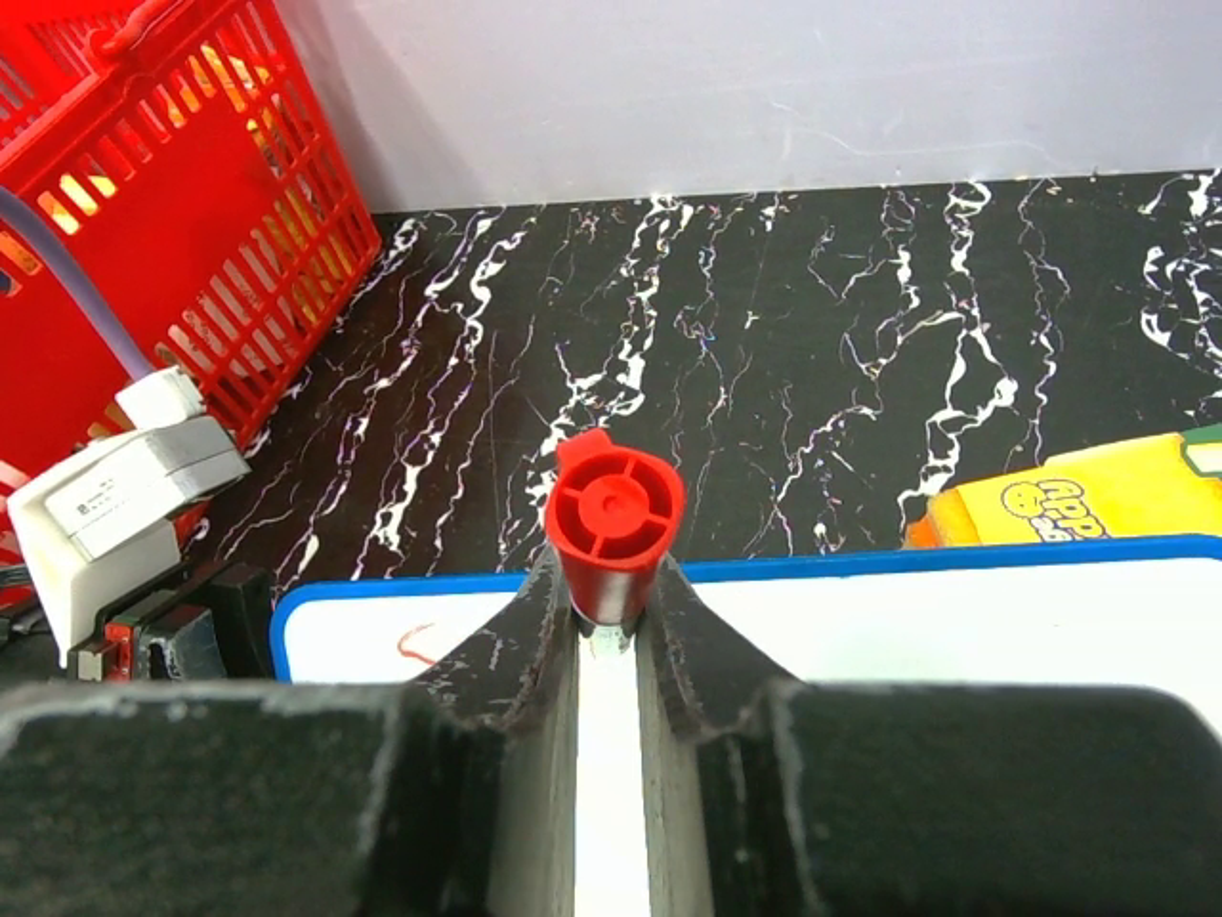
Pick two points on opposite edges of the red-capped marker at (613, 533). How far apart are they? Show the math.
Actual size: about 1.4 cm
Edge pixels: (549, 504), (664, 556)
Size in the image = sqrt((664 - 549)^2 + (556 - 504)^2) = 126 px
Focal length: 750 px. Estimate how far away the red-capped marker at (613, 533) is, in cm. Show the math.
Depth = focal length * actual size / size in the image = 750 * 1.4 / 126 = 8.3 cm
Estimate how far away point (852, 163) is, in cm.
52.3
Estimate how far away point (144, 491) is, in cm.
22.1
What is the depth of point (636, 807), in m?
0.239
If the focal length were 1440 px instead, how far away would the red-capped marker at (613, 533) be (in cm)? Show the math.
Depth = focal length * actual size / size in the image = 1440 * 1.4 / 126 = 16.0 cm
